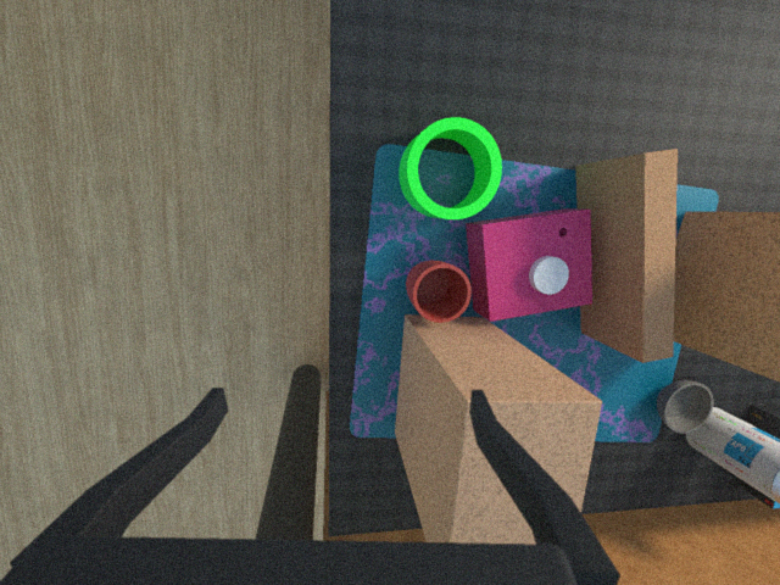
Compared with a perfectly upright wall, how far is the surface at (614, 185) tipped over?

0 degrees

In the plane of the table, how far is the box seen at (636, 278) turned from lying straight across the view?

82 degrees

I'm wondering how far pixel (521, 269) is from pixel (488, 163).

4.6 inches

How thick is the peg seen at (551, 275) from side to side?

1.6 inches

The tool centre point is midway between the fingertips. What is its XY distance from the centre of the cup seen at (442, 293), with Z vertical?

4.2 inches

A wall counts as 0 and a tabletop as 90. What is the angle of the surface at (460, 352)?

0 degrees

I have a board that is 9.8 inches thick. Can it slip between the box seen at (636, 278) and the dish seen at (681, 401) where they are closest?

no

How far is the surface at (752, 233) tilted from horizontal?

90 degrees

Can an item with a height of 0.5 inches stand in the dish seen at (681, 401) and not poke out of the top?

yes

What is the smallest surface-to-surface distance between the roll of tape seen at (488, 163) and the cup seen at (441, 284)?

1.8 inches

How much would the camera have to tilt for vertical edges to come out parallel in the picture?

76 degrees

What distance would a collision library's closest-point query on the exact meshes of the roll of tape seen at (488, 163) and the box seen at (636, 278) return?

4.4 inches

